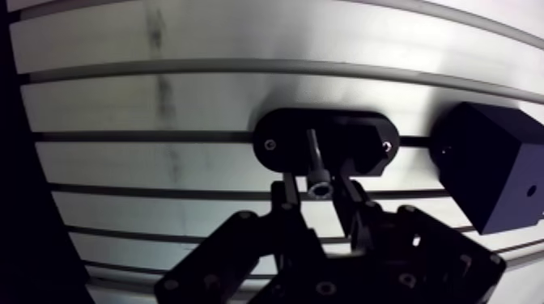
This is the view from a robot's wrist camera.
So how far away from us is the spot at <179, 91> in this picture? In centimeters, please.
about 19.6 cm

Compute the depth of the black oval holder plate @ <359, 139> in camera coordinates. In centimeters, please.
about 19.8 cm

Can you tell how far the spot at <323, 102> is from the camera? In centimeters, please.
about 20.2 cm

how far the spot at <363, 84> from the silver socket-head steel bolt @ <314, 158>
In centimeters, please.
about 6.3 cm

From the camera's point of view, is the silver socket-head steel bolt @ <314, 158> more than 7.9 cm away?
yes

